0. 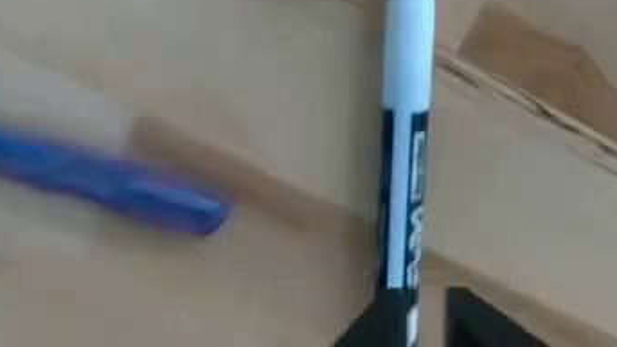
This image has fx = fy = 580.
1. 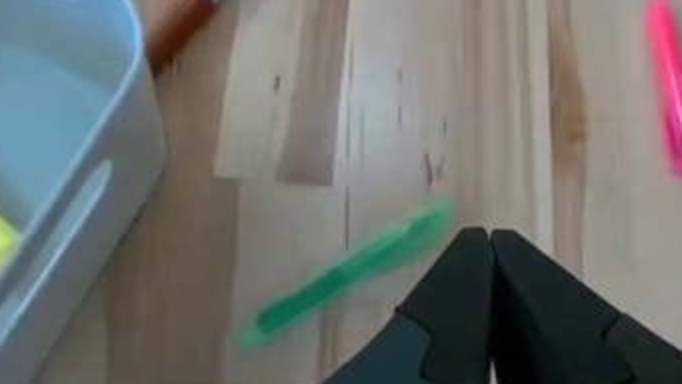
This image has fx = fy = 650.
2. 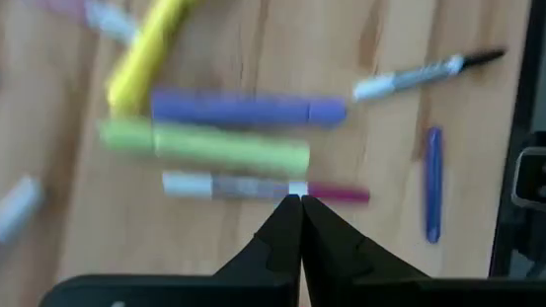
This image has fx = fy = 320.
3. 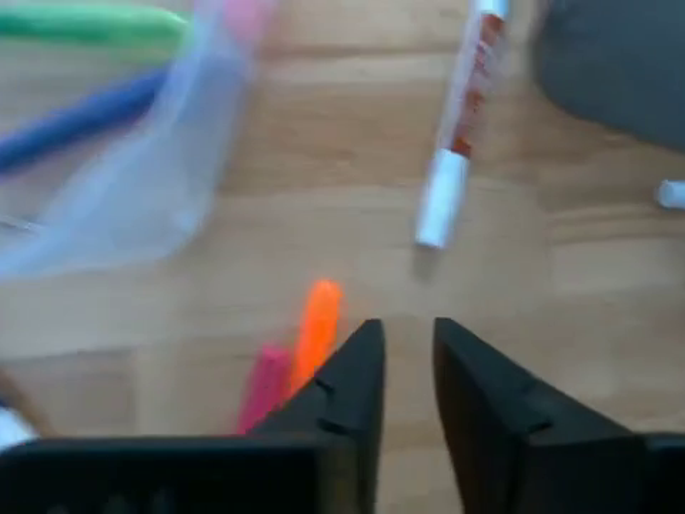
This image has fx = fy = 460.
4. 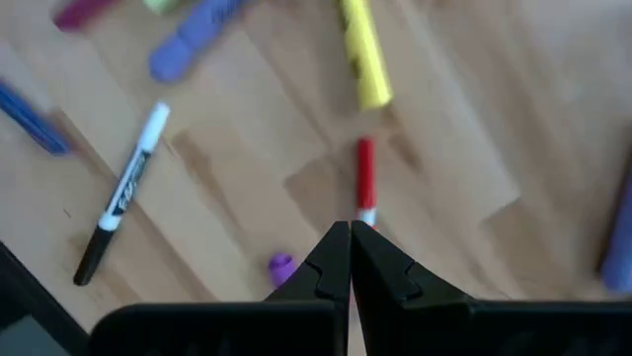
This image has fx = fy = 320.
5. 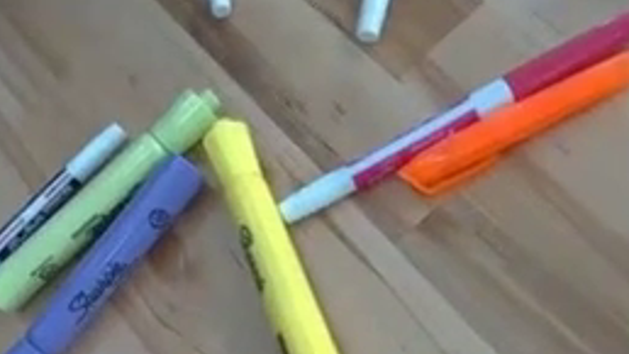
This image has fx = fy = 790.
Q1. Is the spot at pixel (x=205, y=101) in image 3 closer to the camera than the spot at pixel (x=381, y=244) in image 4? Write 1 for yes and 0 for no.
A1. 0

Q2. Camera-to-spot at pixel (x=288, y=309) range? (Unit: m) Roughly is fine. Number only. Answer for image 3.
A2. 0.15

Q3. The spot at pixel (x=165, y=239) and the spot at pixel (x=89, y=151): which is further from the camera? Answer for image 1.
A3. spot at pixel (x=165, y=239)

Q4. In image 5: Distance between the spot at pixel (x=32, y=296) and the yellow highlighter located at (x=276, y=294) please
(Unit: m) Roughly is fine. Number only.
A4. 0.11

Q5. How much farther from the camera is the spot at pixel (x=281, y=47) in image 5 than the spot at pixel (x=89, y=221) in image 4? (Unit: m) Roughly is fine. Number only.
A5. 0.12

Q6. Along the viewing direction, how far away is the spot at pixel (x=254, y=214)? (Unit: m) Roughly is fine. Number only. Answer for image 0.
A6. 0.14

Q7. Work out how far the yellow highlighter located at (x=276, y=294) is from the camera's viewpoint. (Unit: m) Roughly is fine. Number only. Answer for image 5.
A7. 0.27

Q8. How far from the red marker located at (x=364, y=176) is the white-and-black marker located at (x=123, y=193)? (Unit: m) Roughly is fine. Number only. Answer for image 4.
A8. 0.16

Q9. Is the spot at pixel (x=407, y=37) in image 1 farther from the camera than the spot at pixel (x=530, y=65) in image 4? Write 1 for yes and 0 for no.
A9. 1

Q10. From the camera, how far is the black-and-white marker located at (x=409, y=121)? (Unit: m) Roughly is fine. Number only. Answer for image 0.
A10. 0.12

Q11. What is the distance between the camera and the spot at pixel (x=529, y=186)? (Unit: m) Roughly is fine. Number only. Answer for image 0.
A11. 0.13

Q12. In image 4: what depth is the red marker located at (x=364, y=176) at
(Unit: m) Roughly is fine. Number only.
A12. 0.21

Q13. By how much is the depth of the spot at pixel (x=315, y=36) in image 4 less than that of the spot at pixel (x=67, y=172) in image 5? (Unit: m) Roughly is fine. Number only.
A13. 0.13

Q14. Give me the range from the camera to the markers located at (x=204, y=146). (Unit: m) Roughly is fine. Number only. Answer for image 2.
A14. 0.19

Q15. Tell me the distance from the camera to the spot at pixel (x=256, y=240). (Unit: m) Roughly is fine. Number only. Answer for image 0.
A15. 0.14

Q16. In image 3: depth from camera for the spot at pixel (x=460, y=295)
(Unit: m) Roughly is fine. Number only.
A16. 0.15

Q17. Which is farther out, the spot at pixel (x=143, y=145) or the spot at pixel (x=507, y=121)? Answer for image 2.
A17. spot at pixel (x=507, y=121)

